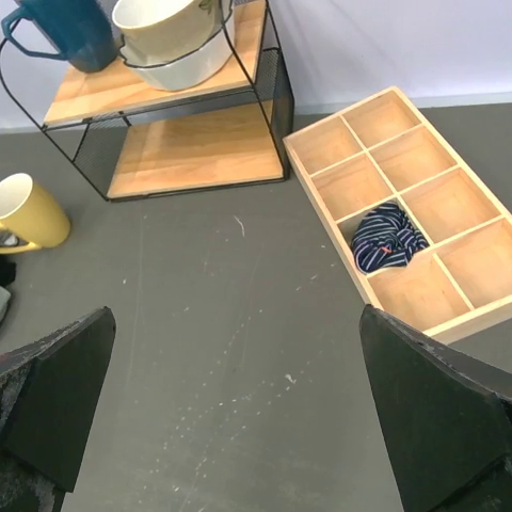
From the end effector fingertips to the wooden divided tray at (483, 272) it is 375 mm.
